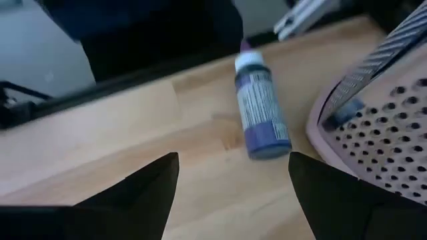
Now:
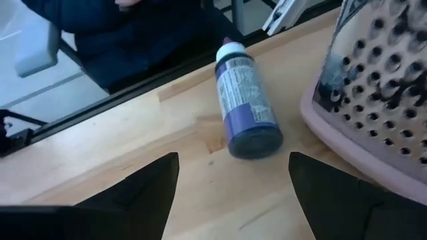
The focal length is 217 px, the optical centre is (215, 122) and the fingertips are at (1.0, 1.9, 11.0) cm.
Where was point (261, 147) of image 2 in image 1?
[275, 154]
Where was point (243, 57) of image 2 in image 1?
[264, 70]
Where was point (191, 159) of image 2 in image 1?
[207, 154]
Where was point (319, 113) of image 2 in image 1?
[323, 136]
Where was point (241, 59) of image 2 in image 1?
[263, 73]
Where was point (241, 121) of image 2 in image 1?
[264, 136]
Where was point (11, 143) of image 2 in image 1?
[12, 115]
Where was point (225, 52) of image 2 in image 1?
[246, 61]
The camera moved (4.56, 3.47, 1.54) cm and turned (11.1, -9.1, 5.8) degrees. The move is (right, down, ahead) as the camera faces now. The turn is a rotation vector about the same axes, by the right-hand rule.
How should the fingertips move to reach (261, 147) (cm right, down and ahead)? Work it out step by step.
In image 1: (275, 154)
Lens distortion: small
Corrected for the turn = (275, 154) rotated by (-11.1, 9.1, -5.8) degrees = (324, 193)
Disparity in x = 324 - 261 = 63 px
Pixels from centre = 324 - 215 = 109 px
Depth = (focal length * move right - pixels from centre * move ahead) / disparity = (217 * 4.56 - 109 * 1.54) / 63 = (989.52 - 167.86) / 63 = 821.66 / 63 = 13.0 cm
Right of the camera = (x - centre x) * depth / focal length = (261 - 215) * 13.0 / 217 = 2.8 cm
Down from the camera = (y - centre y) * depth / focal length = (147 - 122) * 13.0 / 217 = 1.5 cm
Offset = (right, down, depth) - fingertips = (2.8, 1.5, 13.0) - (1.0, 1.9, 11.0) = (1.8, -0.4, 2.0) cm
Is that point where the fingertips would close? no
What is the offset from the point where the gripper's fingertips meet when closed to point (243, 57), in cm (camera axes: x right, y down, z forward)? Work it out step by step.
In image 1: (264, 70)
Lens distortion: small
Corrected for the turn = (264, 70) rotated by (-11.1, 9.1, -5.8) degrees = (296, 105)
Disparity in x = 296 - 243 = 53 px
Pixels from centre = 296 - 215 = 81 px
Depth = (focal length * move right - pixels from centre * move ahead) / disparity = (217 * 4.56 - 81 * 1.54) / 53 = (989.52 - 124.74) / 53 = 864.78 / 53 = 16.3 cm
Right of the camera = (x - centre x) * depth / focal length = (243 - 215) * 16.3 / 217 = 2.1 cm
Down from the camera = (y - centre y) * depth / focal length = (57 - 122) * 16.3 / 217 = -4.9 cm
Offset = (right, down, depth) - fingertips = (2.1, -4.9, 16.3) - (1.0, 1.9, 11.0) = (1.1, -6.8, 5.3) cm
Is that point where the fingertips would close? no
